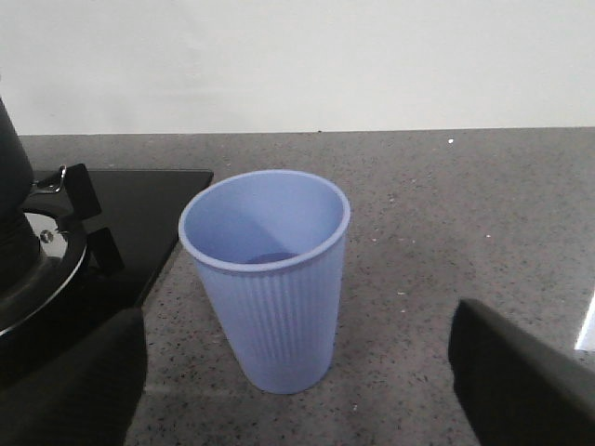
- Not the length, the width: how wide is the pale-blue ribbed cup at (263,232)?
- 6.9 centimeters.
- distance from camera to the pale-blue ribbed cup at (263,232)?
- 27.0 centimeters.
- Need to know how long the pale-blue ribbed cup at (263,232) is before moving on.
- 11.7 centimeters.
